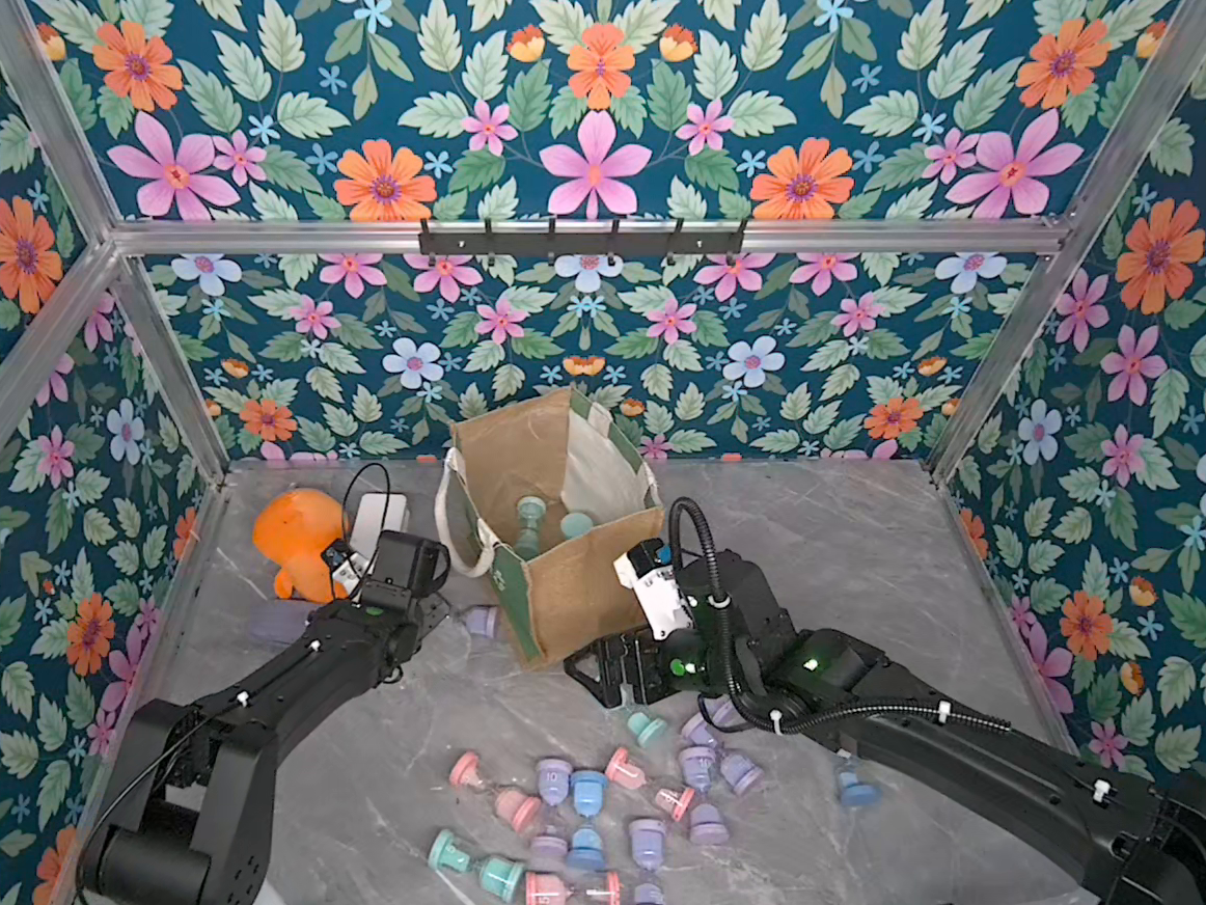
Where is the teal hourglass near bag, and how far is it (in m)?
(530, 508), 1.123 m
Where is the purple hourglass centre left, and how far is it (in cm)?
(553, 773), 87.1 cm
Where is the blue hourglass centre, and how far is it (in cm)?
(587, 787), 87.7 cm
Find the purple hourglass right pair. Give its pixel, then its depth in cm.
(739, 773), 87.7 cm
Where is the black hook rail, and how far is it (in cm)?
(707, 243), 93.5 cm
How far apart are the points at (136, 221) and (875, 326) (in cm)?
98.9
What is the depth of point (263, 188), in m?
0.914
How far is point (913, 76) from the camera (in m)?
0.823
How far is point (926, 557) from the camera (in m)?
1.120
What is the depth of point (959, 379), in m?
1.141
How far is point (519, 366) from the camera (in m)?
1.126
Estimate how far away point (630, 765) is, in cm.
89.9
